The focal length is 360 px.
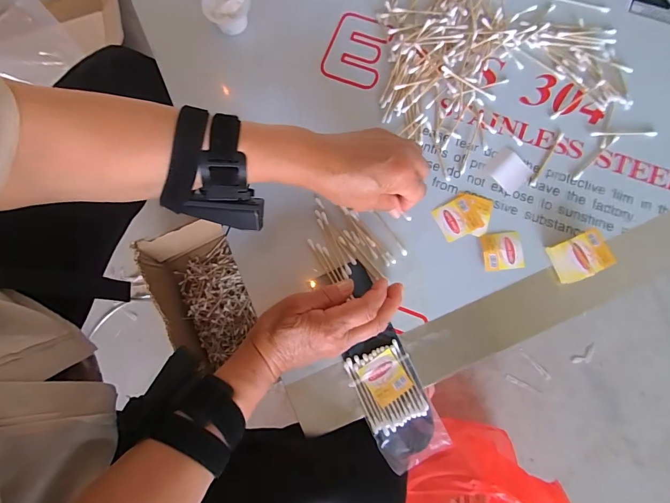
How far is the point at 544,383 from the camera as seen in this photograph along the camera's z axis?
2.571 ft

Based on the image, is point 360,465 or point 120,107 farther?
point 360,465

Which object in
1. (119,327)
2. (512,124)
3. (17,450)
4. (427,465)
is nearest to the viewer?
(17,450)

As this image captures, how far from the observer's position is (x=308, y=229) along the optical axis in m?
0.390

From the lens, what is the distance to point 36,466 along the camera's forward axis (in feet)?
0.841

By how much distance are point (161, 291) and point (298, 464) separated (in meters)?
0.535

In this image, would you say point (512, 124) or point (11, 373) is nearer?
point (11, 373)

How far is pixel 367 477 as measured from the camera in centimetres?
32.4

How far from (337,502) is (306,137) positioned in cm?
31.1

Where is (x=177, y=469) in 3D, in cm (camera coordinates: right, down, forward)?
(-11.0, 15.2, 25.2)

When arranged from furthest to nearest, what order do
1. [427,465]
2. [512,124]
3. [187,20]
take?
[427,465]
[187,20]
[512,124]

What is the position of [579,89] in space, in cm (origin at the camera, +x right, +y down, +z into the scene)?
(28.0, -18.6, 41.1)

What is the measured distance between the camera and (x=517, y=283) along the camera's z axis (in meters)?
0.378

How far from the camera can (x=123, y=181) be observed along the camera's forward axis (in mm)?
266

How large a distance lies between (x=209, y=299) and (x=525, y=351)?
2.317 feet

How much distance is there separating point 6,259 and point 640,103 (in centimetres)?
66.4

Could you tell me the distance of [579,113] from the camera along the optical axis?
0.409 metres

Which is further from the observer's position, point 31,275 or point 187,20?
point 187,20

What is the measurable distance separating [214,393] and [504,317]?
286 mm

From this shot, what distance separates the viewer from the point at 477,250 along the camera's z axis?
1.263 ft

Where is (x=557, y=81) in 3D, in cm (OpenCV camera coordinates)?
(25.8, -19.7, 41.7)

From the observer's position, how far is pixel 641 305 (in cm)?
80.4

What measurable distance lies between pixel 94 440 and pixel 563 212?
1.637ft
